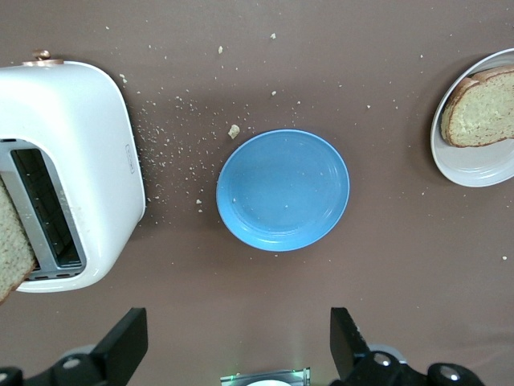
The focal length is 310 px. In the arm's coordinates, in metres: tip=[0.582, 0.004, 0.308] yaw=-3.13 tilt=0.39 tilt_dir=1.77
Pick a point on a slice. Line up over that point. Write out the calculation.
Slice: at (477, 118)
Where the gripper would land: (234, 141)
Gap right in the picture ≈ 0.339 m
Gap up in the picture ≈ 0.027 m
Picture right, in the arm's axes = (cos(yaw), sin(yaw)) = (cos(-3.13), sin(-3.13)) = (-1.000, -0.012)
Picture up, in the arm's axes = (-sin(yaw), cos(yaw)) = (0.012, -1.000)
Move = gap right * picture right + gap up * picture up = 0.339 * (-1.000, -0.012) + 0.027 * (0.012, -1.000) = (-0.339, -0.031) m
Target = tip + move = (0.582, 0.004) + (-0.339, -0.031) = (0.243, -0.027) m
Length of the move = sqrt((-0.339)^2 + (-0.031)^2) = 0.340 m
Lined up before the move (within 0.02 m)? 0.340 >= 0.02, so no
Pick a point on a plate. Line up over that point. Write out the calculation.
Plate: at (283, 190)
Where the gripper would land: (234, 141)
Gap right in the picture ≈ 0.070 m
Gap up in the picture ≈ -0.080 m
Picture right, in the arm's axes = (cos(yaw), sin(yaw)) = (cos(-3.13), sin(-3.13)) = (-1.000, -0.012)
Picture up, in the arm's axes = (-sin(yaw), cos(yaw)) = (0.012, -1.000)
Move = gap right * picture right + gap up * picture up = 0.070 * (-1.000, -0.012) + (-0.080) * (0.012, -1.000) = (-0.071, 0.079) m
Target = tip + move = (0.582, 0.004) + (-0.071, 0.079) = (0.511, 0.083) m
Length of the move = sqrt((-0.071)^2 + 0.079^2) = 0.106 m
Lined up before the move (within 0.02 m)? 0.106 >= 0.02, so no
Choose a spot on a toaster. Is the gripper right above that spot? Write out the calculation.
Toaster: at (70, 172)
Where the gripper would land: (234, 141)
Gap right in the picture ≈ -0.148 m
Gap up in the picture ≈ 0.026 m, after correcting for the viewing angle (in raw pixels, the point is below the landing spot)
Picture right, in the arm's axes = (cos(yaw), sin(yaw)) = (cos(-3.13), sin(-3.13)) = (-1.000, -0.012)
Picture up, in the arm's axes = (-sin(yaw), cos(yaw)) = (0.012, -1.000)
Move = gap right * picture right + gap up * picture up = -0.148 * (-1.000, -0.012) + 0.026 * (0.012, -1.000) = (0.148, -0.024) m
Target = tip + move = (0.582, 0.004) + (0.148, -0.024) = (0.730, -0.020) m
Length of the move = sqrt(0.148^2 + (-0.024)^2) = 0.150 m
Lined up (within 0.02 m)? 0.150 >= 0.02, so no
